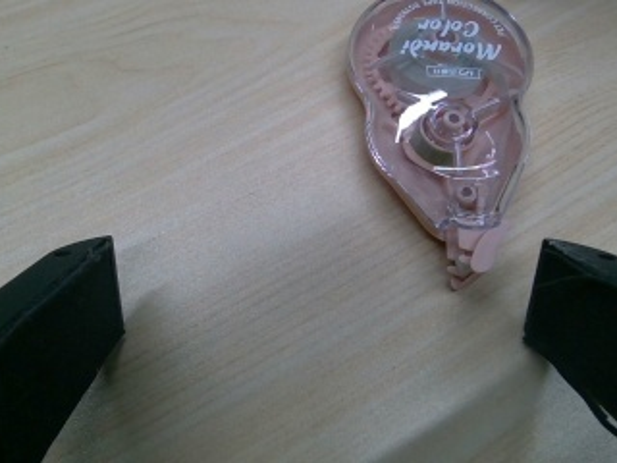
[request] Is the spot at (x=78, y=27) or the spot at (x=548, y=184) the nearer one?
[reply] spot at (x=548, y=184)
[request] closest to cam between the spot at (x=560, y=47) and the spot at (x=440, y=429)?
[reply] spot at (x=440, y=429)
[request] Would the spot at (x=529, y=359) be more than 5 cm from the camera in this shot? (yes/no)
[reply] Yes
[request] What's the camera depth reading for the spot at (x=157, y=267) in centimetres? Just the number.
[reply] 10.3
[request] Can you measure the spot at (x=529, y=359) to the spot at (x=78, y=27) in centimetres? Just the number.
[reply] 16.9
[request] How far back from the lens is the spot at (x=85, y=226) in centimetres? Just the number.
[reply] 10.7
